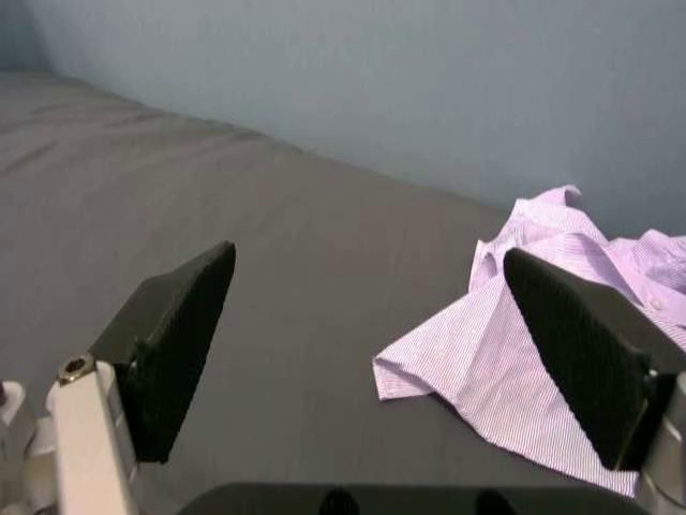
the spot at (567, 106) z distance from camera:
24 inches.
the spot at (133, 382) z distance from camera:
3 inches.
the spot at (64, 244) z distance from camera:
16 inches.
